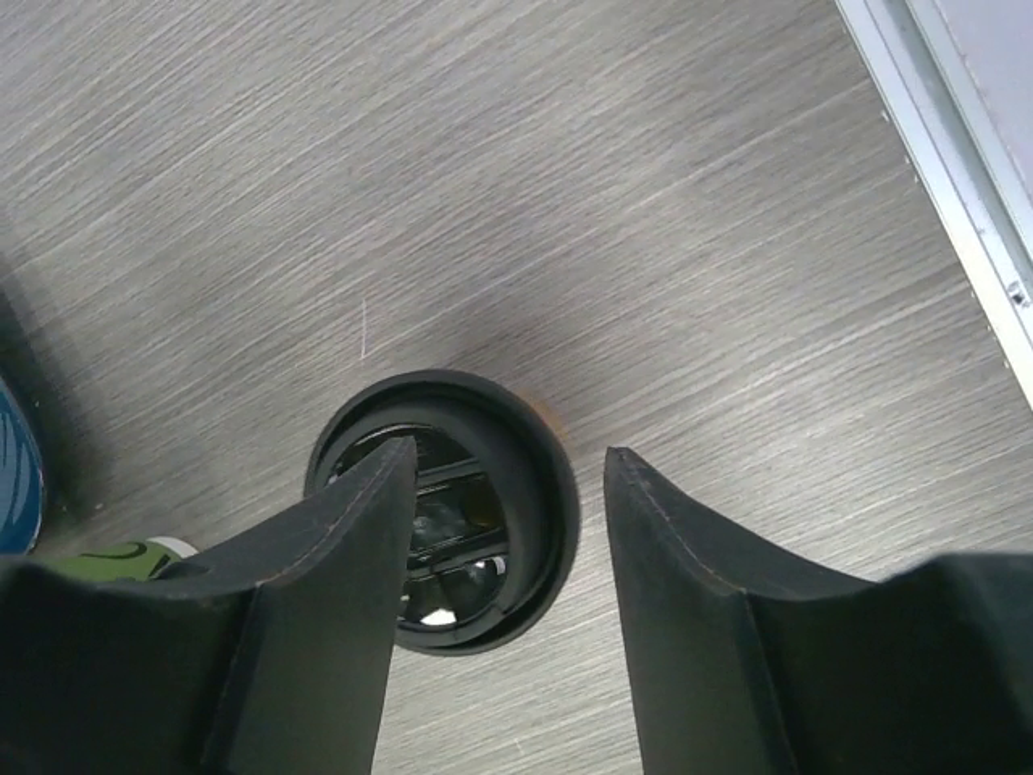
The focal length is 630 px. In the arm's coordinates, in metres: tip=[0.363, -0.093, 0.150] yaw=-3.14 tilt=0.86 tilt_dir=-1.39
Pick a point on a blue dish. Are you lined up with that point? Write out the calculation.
Blue dish: pixel (23, 493)
Going straight down, the gripper lands at: (530, 447)
Gap right in the picture ≈ -0.275 m
Gap up in the picture ≈ -0.043 m
Picture right, in the arm's axes = (cos(yaw), sin(yaw)) = (cos(-3.14), sin(-3.14)) = (-1.000, -0.002)
Picture up, in the arm's axes = (-sin(yaw), cos(yaw)) = (0.002, -1.000)
Move = gap right × picture right + gap up × picture up = -0.275 × (-1.000, -0.002) + (-0.043) × (0.002, -1.000) = (0.275, 0.044) m
New position = tip + move = (0.363, -0.093) + (0.275, 0.044) = (0.638, -0.049) m
Length of the move = √(0.275² + 0.044²) = 0.278 m
Lined up (within 0.02 m)? 0.278 ≥ 0.02, so no
